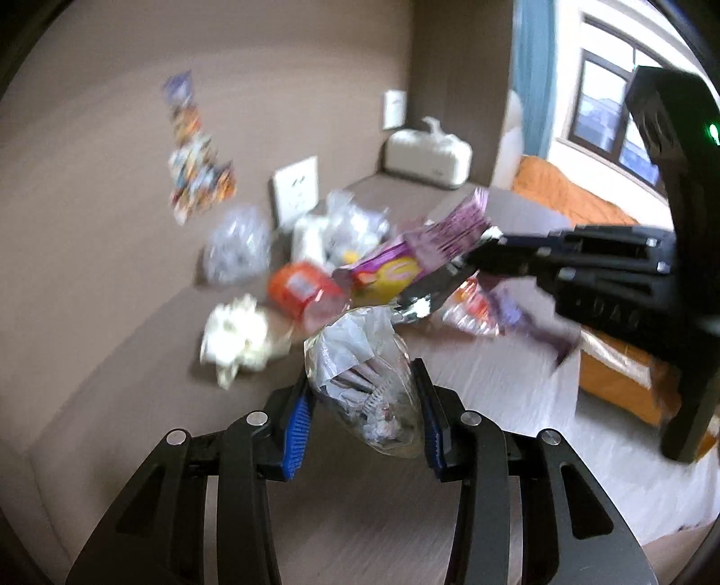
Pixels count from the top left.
From the camera's viewpoint, the closer of pixel column 160, row 224 and pixel column 156, row 139 is pixel column 156, row 139.
Between pixel column 508, row 214 and pixel column 294, row 524, the one lying at greater depth is pixel column 508, row 214.
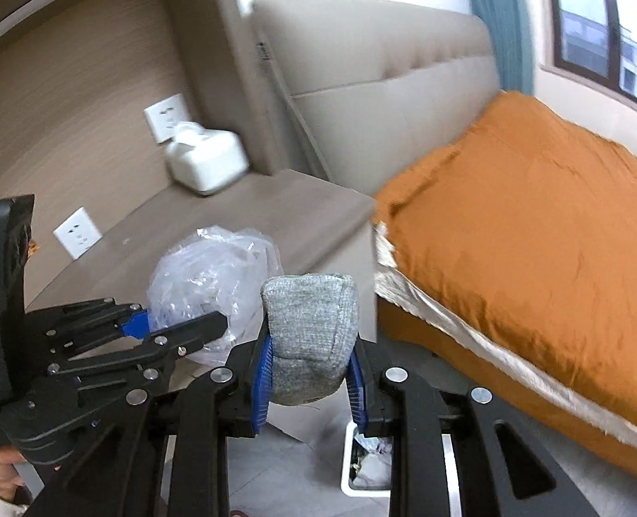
From the camera's viewpoint, the closer of pixel column 408, row 166 and pixel column 247, row 76 is pixel column 247, row 76.
Between pixel column 231, row 79 and pixel column 183, row 185, the one lying at greater depth is pixel column 183, row 185.
